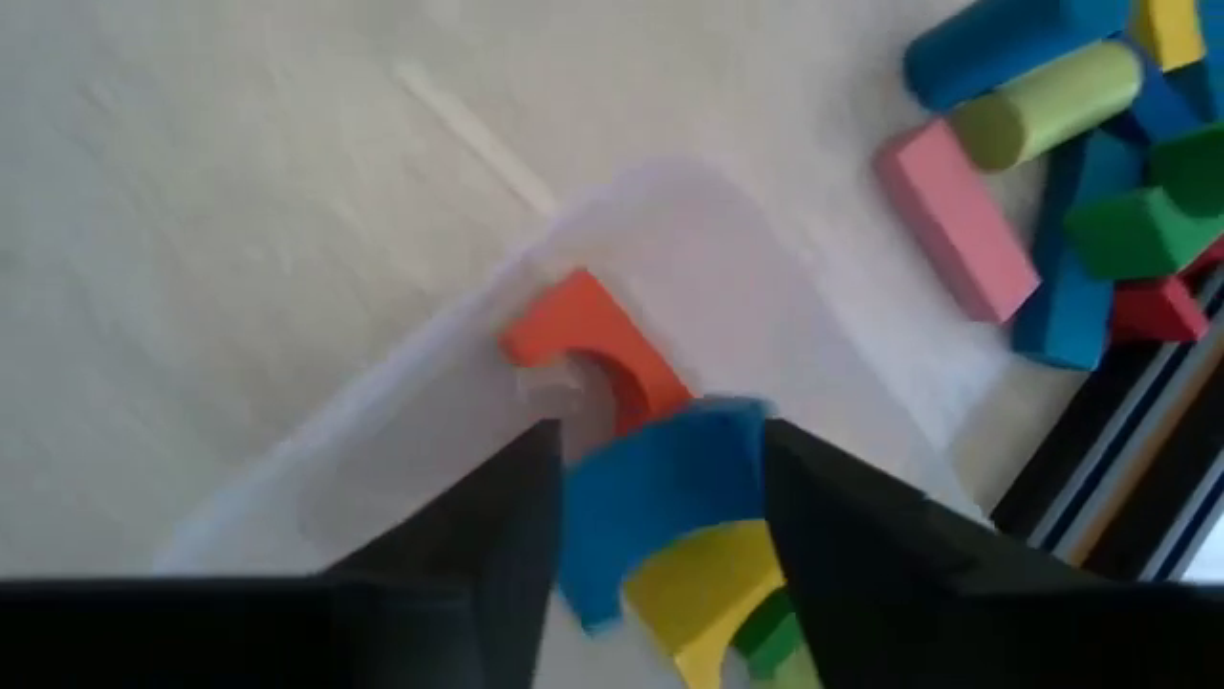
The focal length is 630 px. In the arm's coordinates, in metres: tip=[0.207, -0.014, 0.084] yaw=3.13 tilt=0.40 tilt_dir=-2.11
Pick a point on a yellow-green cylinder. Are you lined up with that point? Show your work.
Yellow-green cylinder: at (1052, 104)
Spot straight below the gripper: (637, 431)
Error right in the picture ≈ 0.163 m
Error up in the picture ≈ 0.103 m
Picture right, in the arm's axes = (cos(yaw), sin(yaw)) = (cos(3.13), sin(3.13)) = (-1.000, 0.012)
Picture up, in the arm's axes = (-sin(yaw), cos(yaw)) = (-0.012, -1.000)
Move = error right × picture right + error up × picture up = 0.163 × (-1.000, 0.012) + 0.103 × (-0.012, -1.000) = (-0.164, -0.101) m
New position = tip + move = (0.207, -0.014) + (-0.164, -0.101) = (0.043, -0.115) m
Length of the move = √((-0.164)² + (-0.101)²) = 0.193 m
Lined up (within 0.02 m)? 0.193 ≥ 0.02, so no
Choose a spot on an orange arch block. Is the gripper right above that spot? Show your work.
Orange arch block: at (576, 322)
Spot straight below the gripper: (637, 431)
Error right in the picture ≈ -0.006 m
Error up in the picture ≈ 0.024 m
Picture right, in the arm's axes = (cos(yaw), sin(yaw)) = (cos(3.13), sin(3.13)) = (-1.000, 0.012)
Picture up, in the arm's axes = (-sin(yaw), cos(yaw)) = (-0.012, -1.000)
Move = error right × picture right + error up × picture up = -0.006 × (-1.000, 0.012) + 0.024 × (-0.012, -1.000) = (0.006, -0.024) m
New position = tip + move = (0.207, -0.014) + (0.006, -0.024) = (0.213, -0.038) m
Length of the move = √(0.006² + (-0.024)²) = 0.025 m
Lined up (within 0.02 m)? 0.025 ≥ 0.02, so no
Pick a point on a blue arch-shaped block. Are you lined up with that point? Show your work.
Blue arch-shaped block: at (670, 485)
Spot straight below the gripper: (637, 431)
Error right in the picture ≈ 0.006 m
Error up in the picture ≈ -0.011 m
Picture right, in the arm's axes = (cos(yaw), sin(yaw)) = (cos(3.13), sin(3.13)) = (-1.000, 0.012)
Picture up, in the arm's axes = (-sin(yaw), cos(yaw)) = (-0.012, -1.000)
Move = error right × picture right + error up × picture up = 0.006 × (-1.000, 0.012) + (-0.011) × (-0.012, -1.000) = (-0.006, 0.011) m
New position = tip + move = (0.207, -0.014) + (-0.006, 0.011) = (0.201, -0.003) m
Length of the move = √((-0.006)² + 0.011²) = 0.013 m
Lined up (within 0.02 m)? 0.013 < 0.02, so yes
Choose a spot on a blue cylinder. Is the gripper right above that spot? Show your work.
Blue cylinder: at (1005, 37)
Spot straight below the gripper: (637, 431)
Error right in the picture ≈ 0.129 m
Error up in the picture ≈ 0.116 m
Picture right, in the arm's axes = (cos(yaw), sin(yaw)) = (cos(3.13), sin(3.13)) = (-1.000, 0.012)
Picture up, in the arm's axes = (-sin(yaw), cos(yaw)) = (-0.012, -1.000)
Move = error right × picture right + error up × picture up = 0.129 × (-1.000, 0.012) + 0.116 × (-0.012, -1.000) = (-0.130, -0.114) m
New position = tip + move = (0.207, -0.014) + (-0.130, -0.114) = (0.077, -0.128) m
Length of the move = √((-0.130)² + (-0.114)²) = 0.173 m
Lined up (within 0.02 m)? 0.173 ≥ 0.02, so no
